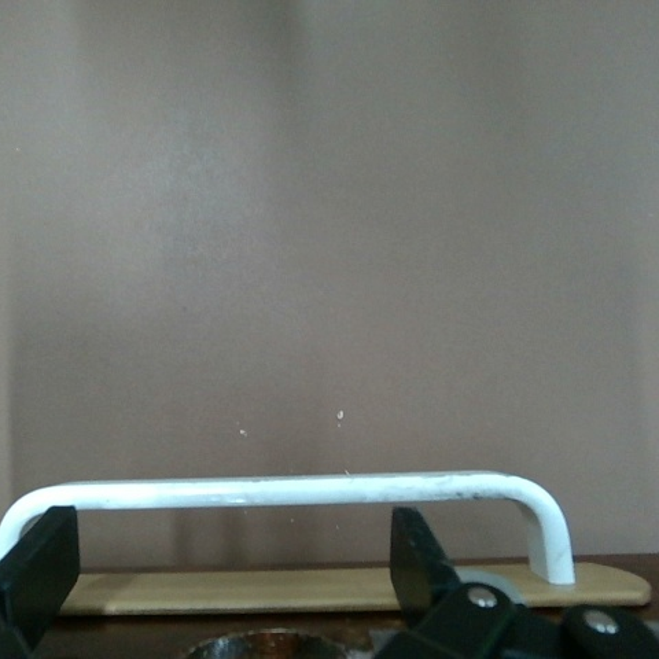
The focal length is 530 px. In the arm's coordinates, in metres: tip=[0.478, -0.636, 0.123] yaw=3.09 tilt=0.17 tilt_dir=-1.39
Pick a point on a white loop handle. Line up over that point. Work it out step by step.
White loop handle: pixel (548, 541)
Going straight down, the gripper lands at: (259, 467)
Gap right in the picture ≈ 0.099 m
Gap up in the picture ≈ -0.006 m
Picture right, in the arm's axes = (cos(yaw), sin(yaw)) = (cos(3.09), sin(3.09)) = (-0.999, 0.052)
Picture up, in the arm's axes = (-sin(yaw), cos(yaw)) = (-0.052, -0.999)
Move = gap right · picture right + gap up · picture up = 0.099 · (-0.999, 0.052) + (-0.006) · (-0.052, -0.999) = (-0.099, 0.011) m
Target = tip + move = (0.478, -0.636) + (-0.099, 0.011) = (0.379, -0.625) m
Length of the move = √((-0.099)² + 0.011²) = 0.100 m
Lined up before moving (within 0.02 m)? 0.100 ≥ 0.02, so no
